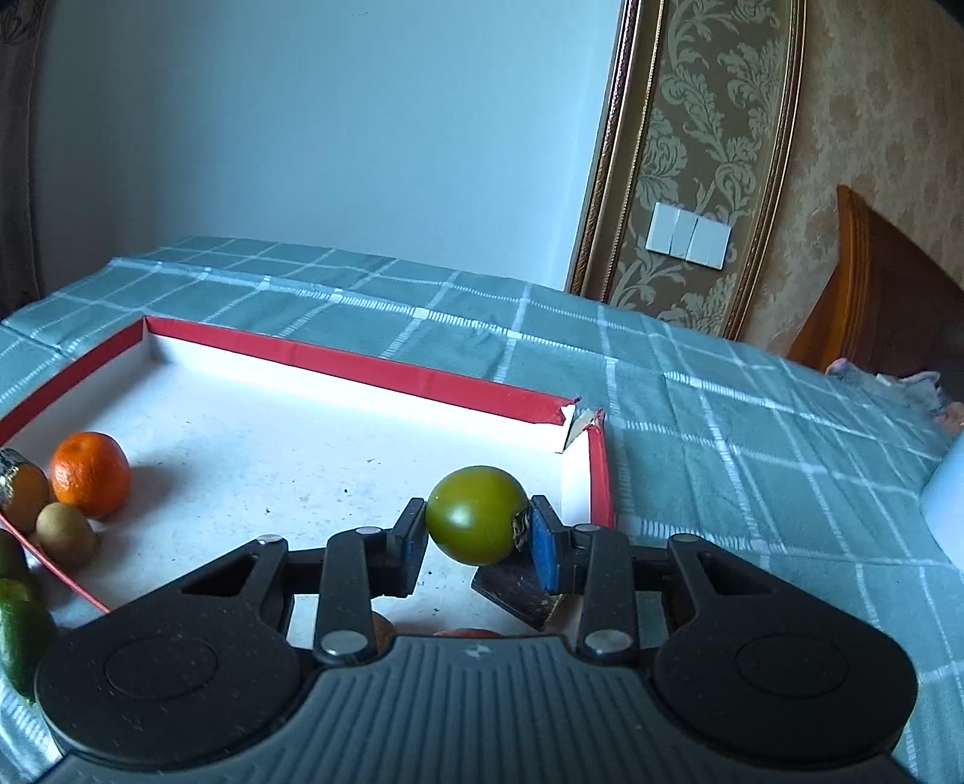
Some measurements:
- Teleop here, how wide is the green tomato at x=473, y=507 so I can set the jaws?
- approx. 27 mm
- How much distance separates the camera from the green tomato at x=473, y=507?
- approx. 128 mm
